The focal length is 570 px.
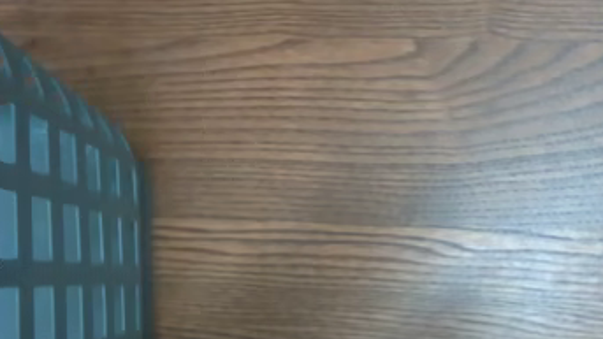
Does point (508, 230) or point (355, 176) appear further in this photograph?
point (355, 176)

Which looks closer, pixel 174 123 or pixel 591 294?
pixel 591 294

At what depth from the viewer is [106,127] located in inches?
13.08

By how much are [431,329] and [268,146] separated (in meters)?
0.157

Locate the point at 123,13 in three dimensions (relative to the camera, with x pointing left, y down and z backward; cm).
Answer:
(12.0, -10.6, -42.2)

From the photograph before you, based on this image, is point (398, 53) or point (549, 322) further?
point (398, 53)

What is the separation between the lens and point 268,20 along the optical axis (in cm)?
39.8

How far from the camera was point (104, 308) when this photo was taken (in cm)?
29.1

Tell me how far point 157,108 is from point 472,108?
20.9cm

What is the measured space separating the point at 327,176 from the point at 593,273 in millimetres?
175

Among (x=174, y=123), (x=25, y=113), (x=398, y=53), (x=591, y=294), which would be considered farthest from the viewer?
(x=174, y=123)

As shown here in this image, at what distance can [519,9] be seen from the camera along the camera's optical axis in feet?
1.190

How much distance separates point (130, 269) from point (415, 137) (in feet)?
0.613

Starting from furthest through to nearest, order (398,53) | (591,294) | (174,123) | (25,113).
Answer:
(174,123) > (398,53) > (591,294) > (25,113)

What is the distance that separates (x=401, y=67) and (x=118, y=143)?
0.178 meters

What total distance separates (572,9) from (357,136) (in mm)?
159

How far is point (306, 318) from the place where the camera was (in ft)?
1.166

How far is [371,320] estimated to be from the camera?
34.6 cm

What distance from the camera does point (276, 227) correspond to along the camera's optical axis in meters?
0.370

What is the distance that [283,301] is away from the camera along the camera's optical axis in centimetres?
36.1

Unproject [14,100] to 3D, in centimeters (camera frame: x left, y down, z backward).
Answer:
(11.1, -2.6, -24.2)

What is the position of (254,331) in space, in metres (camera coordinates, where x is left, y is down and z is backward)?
(0.030, 0.103, -0.361)

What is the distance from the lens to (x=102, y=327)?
0.286 meters
